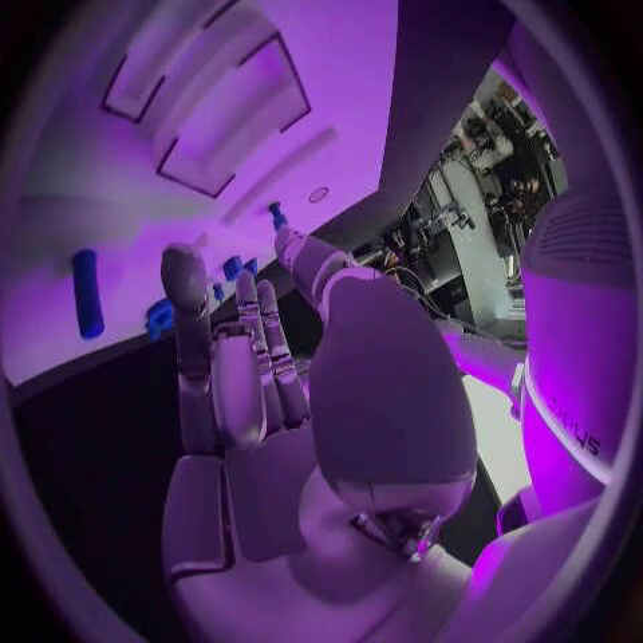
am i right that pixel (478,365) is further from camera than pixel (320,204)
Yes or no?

Yes

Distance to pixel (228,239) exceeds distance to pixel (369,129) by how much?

Approx. 4.2 cm

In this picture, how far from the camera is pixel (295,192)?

Approx. 15.1 cm

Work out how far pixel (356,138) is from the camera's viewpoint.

Approx. 12.4 cm

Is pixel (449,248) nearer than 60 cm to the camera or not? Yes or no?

No

